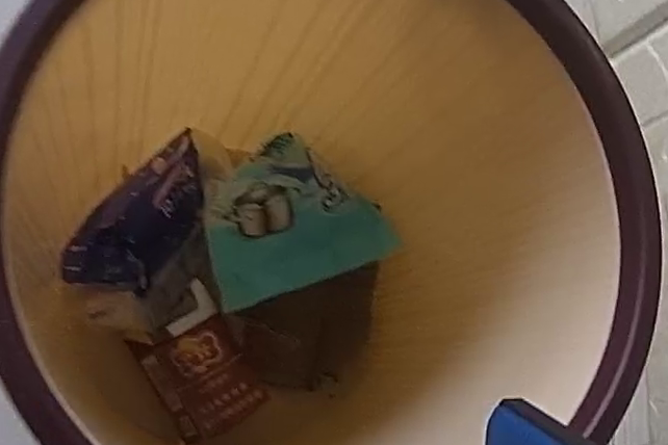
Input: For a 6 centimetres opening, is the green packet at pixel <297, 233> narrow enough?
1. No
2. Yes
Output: 1
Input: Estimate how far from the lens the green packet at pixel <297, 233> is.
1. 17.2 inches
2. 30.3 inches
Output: 1
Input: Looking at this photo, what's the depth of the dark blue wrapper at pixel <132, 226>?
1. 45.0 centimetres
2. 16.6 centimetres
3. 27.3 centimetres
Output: 1
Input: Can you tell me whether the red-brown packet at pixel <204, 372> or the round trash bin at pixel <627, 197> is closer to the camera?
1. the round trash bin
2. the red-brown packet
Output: 1
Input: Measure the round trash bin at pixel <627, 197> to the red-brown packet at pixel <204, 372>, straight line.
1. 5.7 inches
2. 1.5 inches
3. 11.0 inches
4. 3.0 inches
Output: 3
